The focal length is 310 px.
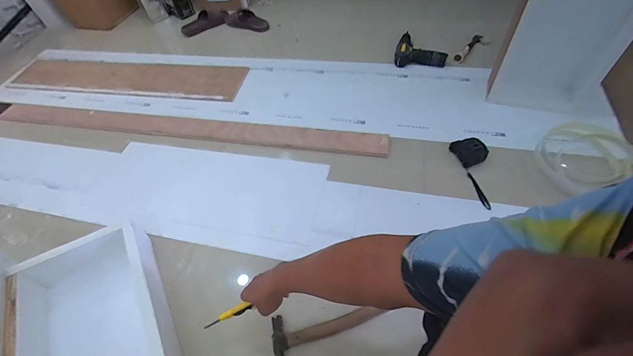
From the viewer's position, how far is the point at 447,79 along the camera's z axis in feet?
3.567

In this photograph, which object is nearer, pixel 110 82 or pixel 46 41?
pixel 110 82

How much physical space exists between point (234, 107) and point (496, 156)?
0.867 m

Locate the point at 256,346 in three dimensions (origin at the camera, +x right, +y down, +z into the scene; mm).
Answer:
(-129, 358, 661)

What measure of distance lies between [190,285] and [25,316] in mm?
346

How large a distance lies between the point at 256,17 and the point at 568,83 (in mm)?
1251

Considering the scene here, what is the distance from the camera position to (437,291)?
27.8 cm

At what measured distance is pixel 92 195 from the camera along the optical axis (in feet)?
3.168

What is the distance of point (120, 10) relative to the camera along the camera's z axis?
5.204 ft

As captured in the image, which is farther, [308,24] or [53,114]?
[308,24]

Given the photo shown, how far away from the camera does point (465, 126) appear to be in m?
1.119

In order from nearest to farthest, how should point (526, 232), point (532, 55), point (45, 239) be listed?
point (526, 232) < point (532, 55) < point (45, 239)

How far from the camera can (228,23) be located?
1.498 m

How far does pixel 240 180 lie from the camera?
0.957 meters

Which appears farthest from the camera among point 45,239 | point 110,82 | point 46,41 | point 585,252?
point 46,41

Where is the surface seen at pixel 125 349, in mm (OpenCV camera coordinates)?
(-408, 366, 663)

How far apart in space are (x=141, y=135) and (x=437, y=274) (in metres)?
1.138

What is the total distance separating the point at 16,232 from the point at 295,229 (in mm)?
841

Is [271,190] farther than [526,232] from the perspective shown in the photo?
Yes

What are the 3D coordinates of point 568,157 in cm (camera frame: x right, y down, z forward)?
(66.6, -5.4, 82.1)

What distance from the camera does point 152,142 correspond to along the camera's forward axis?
1083mm

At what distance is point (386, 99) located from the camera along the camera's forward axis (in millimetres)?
1180

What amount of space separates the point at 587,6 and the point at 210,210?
3.281 feet
